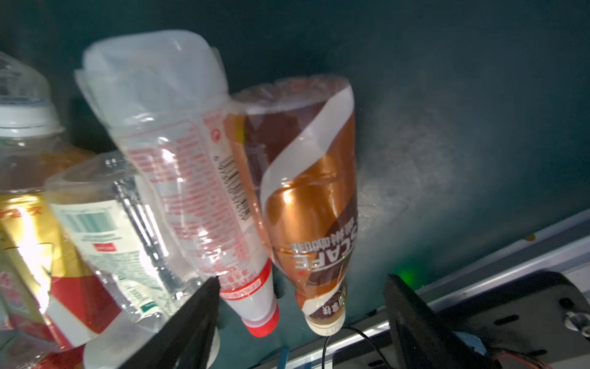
<question>Scanning the image like a line of English text, which would you come to first, the red-capped white bottle near (191, 166) or the brown coffee bottle near (312, 197)?</question>
<answer>the red-capped white bottle</answer>
<question>After rotating the frame by 180°, which direction from the red-capped white bottle near (191, 166), left or right, would you look to find the brown coffee bottle near (312, 197)?</question>
<answer>left</answer>
